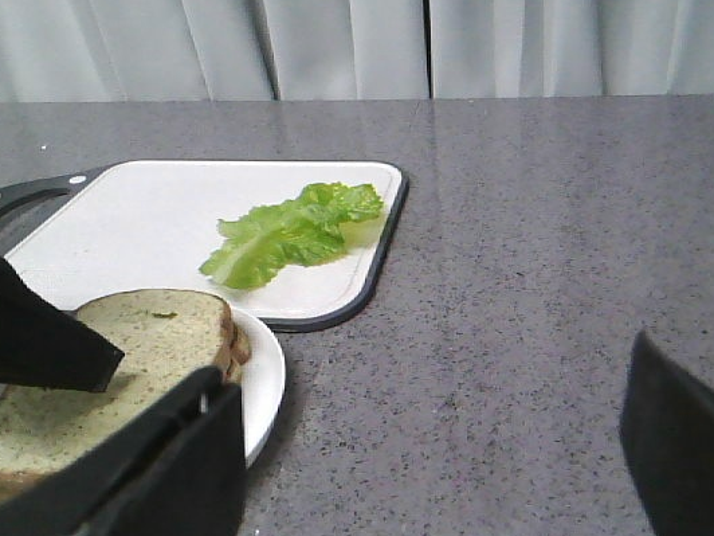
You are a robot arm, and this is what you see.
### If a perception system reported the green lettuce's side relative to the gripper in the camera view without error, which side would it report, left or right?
Left.

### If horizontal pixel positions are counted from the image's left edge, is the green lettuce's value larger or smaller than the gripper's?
Smaller.

